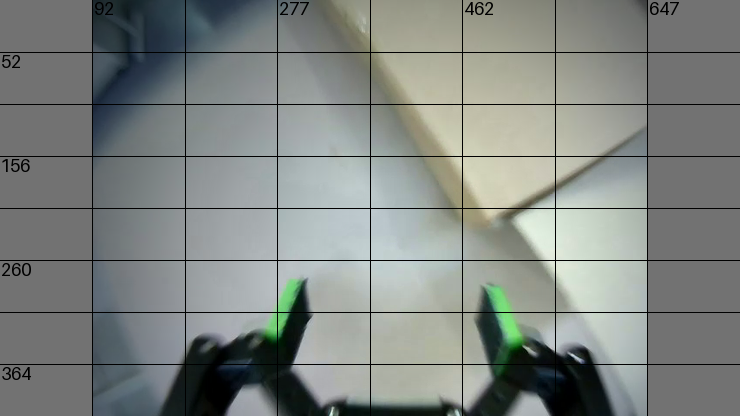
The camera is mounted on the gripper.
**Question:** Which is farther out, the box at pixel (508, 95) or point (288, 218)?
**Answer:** point (288, 218)

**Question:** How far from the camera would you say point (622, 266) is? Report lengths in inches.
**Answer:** around 3.6 inches

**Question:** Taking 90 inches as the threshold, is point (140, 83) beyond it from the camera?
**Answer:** no

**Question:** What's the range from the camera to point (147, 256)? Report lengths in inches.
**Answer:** around 10.7 inches

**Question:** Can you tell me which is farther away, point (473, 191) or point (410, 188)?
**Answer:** point (410, 188)

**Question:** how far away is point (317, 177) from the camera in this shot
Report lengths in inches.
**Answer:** around 9.8 inches

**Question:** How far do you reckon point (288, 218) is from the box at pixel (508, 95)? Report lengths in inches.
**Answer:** around 7.4 inches

